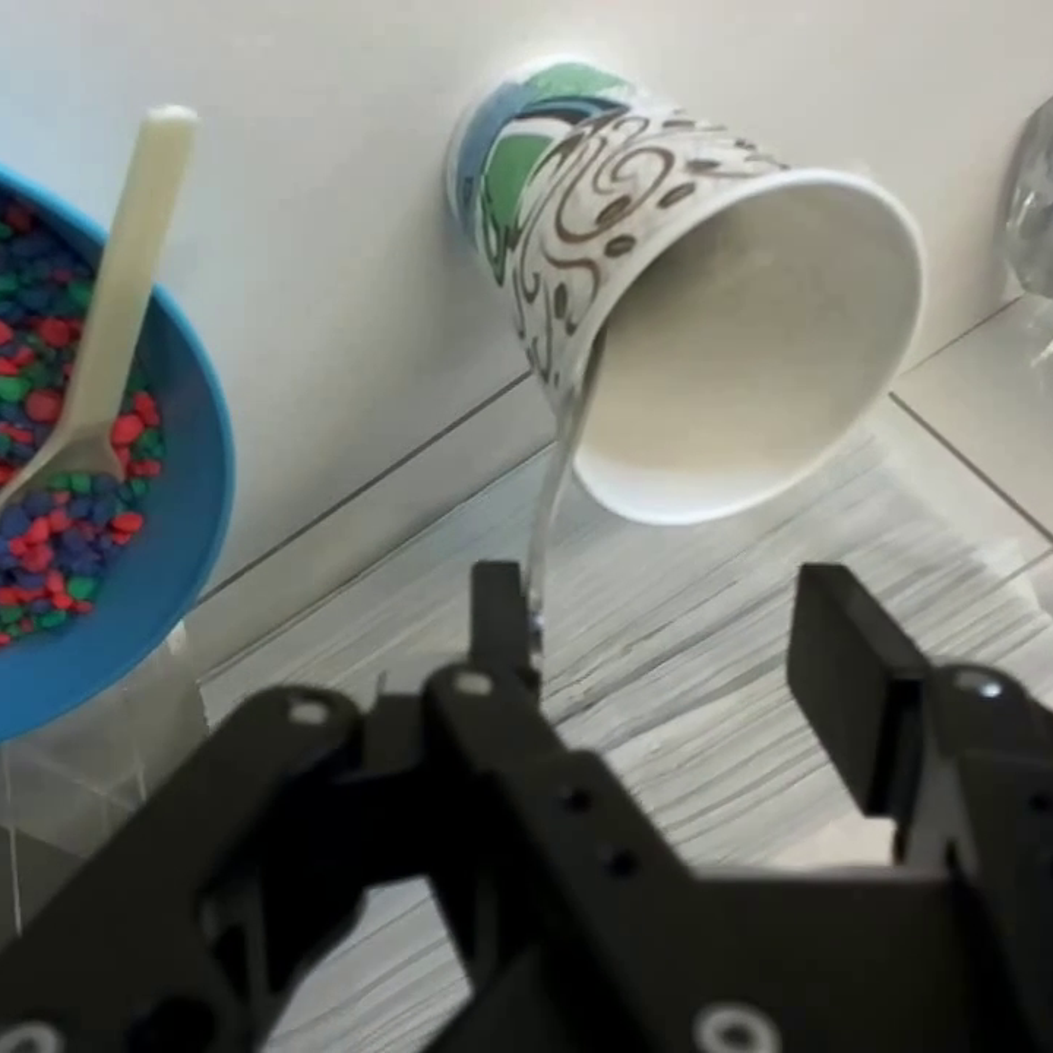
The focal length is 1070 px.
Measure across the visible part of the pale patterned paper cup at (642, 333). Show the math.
Real size ≈ 8.1 cm
Endpoints: (581, 483), (727, 130)
Apparent size = √((727 − 581)² + (483 − 130)²) = 382 px
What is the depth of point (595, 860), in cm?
8.8
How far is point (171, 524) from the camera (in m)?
0.282
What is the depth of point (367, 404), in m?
0.342
